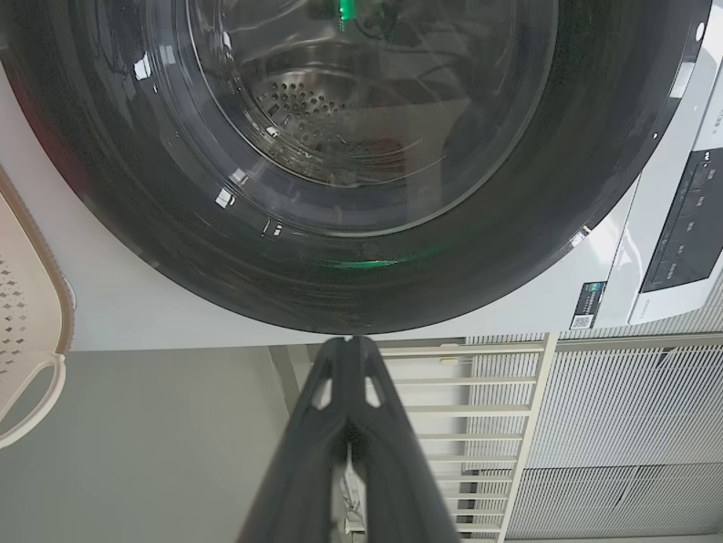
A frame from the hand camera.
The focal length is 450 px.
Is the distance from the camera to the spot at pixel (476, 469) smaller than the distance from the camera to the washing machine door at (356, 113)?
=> No.
